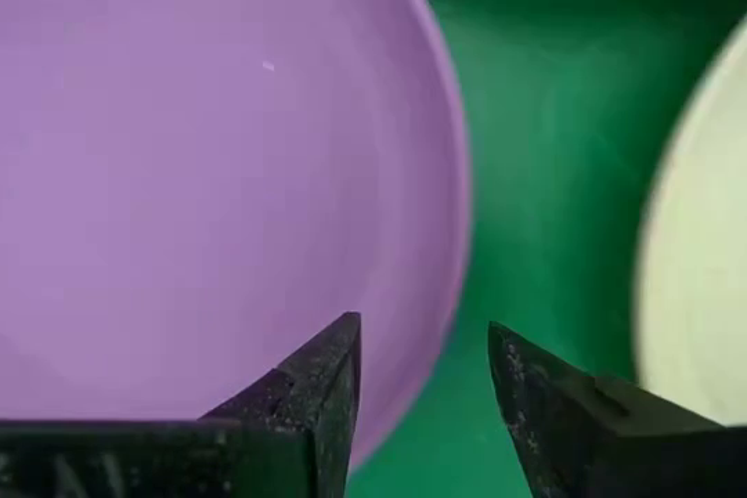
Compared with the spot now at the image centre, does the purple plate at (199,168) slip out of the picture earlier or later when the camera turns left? later
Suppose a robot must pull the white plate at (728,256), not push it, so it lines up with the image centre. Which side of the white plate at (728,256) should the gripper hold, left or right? left
